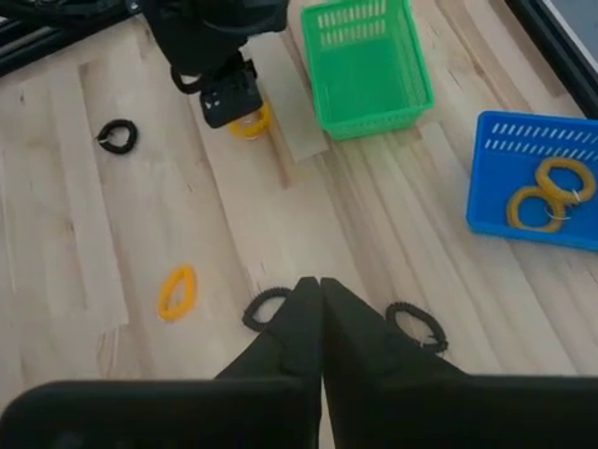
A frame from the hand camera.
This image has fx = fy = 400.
need distance the orange keychain located at (168, 312) to the black spring keychain located at (415, 313)
Answer in cm. Round it. Use a full sentence.
From the orange keychain located at (168, 312) to the black spring keychain located at (415, 313) it is 26 cm.

How much does the orange keychain located at (168, 312) measure along its longest side in cm? Round it. Use a full sentence.
Based on the photo, the length of the orange keychain located at (168, 312) is estimated at 5 cm.

what depth is the orange keychain located at (168, 312) at
Answer in cm. Round it. Use a full sentence.
From where the picture was taken, the orange keychain located at (168, 312) is about 44 cm away.

The black spring keychain located at (415, 313) — depth in cm? Round it. Use a full sentence.
The black spring keychain located at (415, 313) sits 39 cm from the camera.

